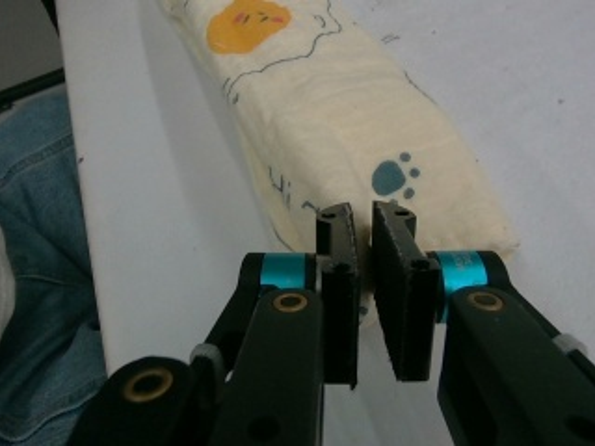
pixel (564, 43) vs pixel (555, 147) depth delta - 24 mm
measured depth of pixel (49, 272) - 293 mm
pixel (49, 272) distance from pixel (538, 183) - 307 mm
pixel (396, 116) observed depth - 155 mm
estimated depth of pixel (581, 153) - 143 mm
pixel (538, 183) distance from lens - 140 mm
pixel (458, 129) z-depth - 159 mm
